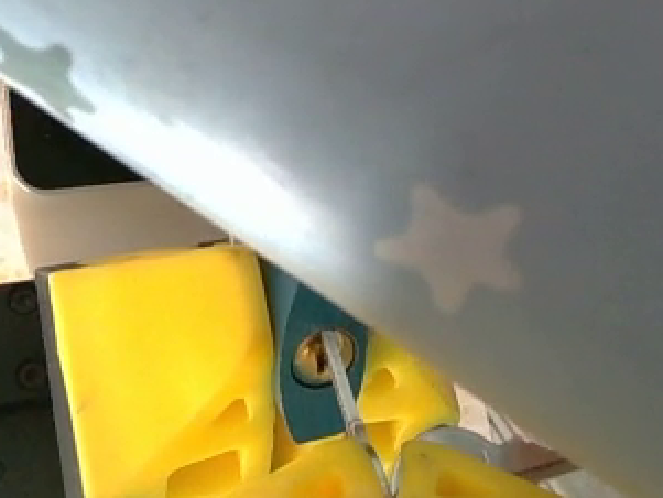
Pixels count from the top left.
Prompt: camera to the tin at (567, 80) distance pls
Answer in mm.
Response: 56 mm.

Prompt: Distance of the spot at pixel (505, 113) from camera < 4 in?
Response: Yes.

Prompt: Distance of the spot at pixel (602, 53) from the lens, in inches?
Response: 2.1 in.

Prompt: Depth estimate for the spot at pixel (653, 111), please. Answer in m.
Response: 0.055 m.

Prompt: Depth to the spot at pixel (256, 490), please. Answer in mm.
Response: 83 mm.

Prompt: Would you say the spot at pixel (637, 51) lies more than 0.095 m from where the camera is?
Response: No.

